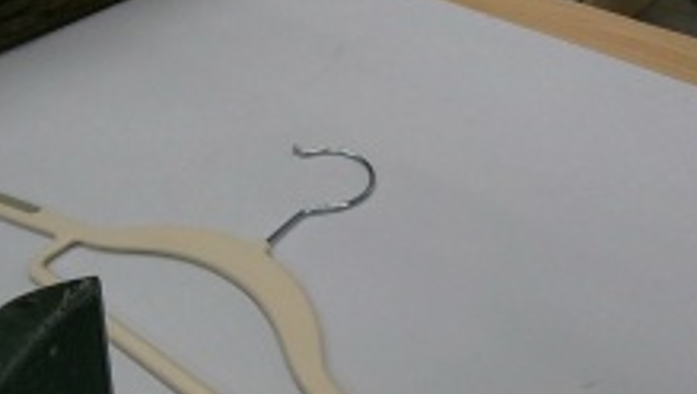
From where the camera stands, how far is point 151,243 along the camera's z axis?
12.13 inches

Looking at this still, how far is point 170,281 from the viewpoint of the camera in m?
0.29

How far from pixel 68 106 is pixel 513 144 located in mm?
247

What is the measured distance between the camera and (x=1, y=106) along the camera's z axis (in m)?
0.40

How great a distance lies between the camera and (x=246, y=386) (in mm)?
249

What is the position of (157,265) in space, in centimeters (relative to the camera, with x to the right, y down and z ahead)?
(-8.3, 3.0, 29.9)

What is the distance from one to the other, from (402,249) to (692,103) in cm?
19.6

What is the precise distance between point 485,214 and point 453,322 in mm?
67

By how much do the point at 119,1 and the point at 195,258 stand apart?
273 millimetres

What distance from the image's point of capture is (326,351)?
10.23 inches

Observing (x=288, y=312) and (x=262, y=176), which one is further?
(x=262, y=176)

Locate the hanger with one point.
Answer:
[288, 312]

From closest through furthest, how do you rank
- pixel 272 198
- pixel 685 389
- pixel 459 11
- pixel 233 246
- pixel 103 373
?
pixel 103 373
pixel 685 389
pixel 233 246
pixel 272 198
pixel 459 11

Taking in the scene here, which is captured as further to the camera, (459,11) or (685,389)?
(459,11)

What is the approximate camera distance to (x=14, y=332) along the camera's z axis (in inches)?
3.01

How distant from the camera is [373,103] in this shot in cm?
39.2

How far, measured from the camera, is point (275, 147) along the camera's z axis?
0.36m

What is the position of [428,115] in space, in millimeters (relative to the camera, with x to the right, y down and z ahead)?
(43, -43, 379)
